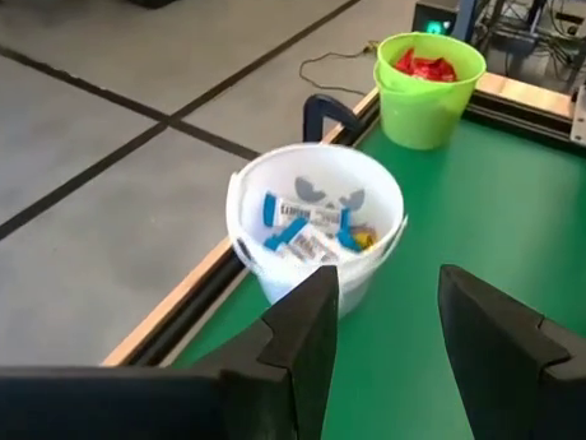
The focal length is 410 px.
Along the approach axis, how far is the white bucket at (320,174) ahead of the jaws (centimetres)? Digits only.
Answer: 31.0
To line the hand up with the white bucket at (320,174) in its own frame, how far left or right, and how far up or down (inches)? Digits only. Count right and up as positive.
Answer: -1.9, -2.0
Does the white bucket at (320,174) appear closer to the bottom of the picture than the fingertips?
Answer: no
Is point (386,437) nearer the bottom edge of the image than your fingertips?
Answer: yes
